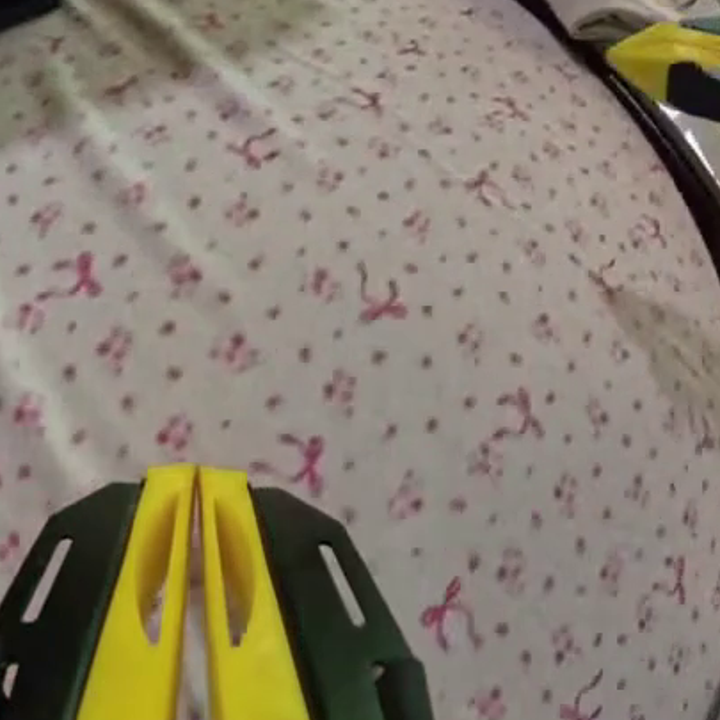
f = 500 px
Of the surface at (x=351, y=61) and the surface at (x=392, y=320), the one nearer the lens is the surface at (x=392, y=320).
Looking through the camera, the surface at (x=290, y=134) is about 22.7 centimetres away.
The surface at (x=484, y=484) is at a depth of 18.3 centimetres.
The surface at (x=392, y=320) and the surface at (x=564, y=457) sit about 8.8 centimetres from each other.
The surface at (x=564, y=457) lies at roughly 19.9 centimetres from the camera.
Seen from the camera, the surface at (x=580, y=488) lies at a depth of 19.6 centimetres.
